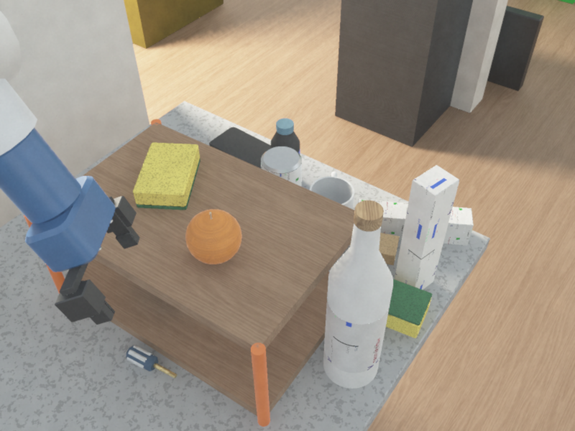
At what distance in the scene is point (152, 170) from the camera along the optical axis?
829 millimetres

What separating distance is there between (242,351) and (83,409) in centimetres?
22.1

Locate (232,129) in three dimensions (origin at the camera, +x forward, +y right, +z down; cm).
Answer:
(120.9, -11.0, -17.2)

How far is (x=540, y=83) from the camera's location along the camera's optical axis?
7.913ft

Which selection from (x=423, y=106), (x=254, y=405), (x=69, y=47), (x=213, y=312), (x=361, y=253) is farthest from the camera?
(x=423, y=106)

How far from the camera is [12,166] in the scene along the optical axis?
0.428m

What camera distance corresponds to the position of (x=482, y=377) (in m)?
1.496

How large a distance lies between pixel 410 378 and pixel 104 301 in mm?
1158

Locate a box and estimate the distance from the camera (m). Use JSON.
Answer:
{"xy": [425, 226], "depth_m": 0.815}

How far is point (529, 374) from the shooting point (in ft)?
4.923

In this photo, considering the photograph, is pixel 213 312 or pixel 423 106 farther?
pixel 423 106

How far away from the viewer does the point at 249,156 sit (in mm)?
1150

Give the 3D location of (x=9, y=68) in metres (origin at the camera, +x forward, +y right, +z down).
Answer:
(0.417, -0.192, -0.101)

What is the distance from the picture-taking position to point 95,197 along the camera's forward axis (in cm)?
48.9

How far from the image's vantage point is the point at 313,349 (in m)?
0.847

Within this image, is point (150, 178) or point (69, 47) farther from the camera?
point (69, 47)

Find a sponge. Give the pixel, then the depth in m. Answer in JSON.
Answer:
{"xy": [167, 176], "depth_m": 0.820}

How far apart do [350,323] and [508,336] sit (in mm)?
1021

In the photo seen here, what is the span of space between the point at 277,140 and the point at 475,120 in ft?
4.698
